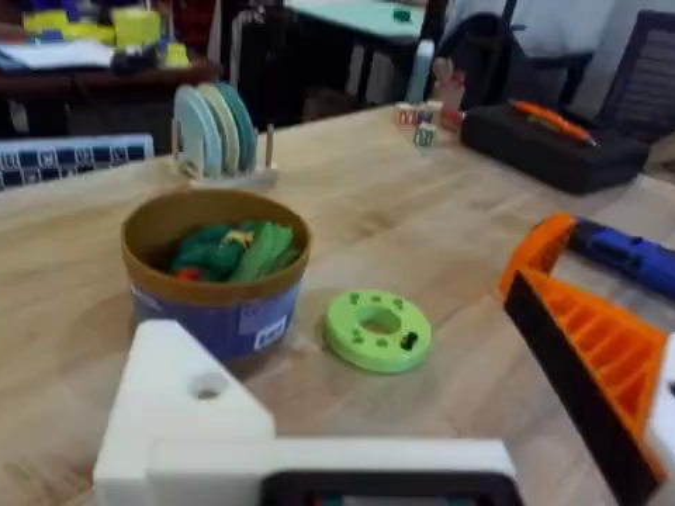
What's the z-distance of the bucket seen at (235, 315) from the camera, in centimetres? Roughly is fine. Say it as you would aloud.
Thirty-two centimetres

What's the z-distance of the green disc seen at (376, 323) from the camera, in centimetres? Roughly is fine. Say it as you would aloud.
Forty-four centimetres

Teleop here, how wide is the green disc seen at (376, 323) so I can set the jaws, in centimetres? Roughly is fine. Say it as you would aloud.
Eight centimetres

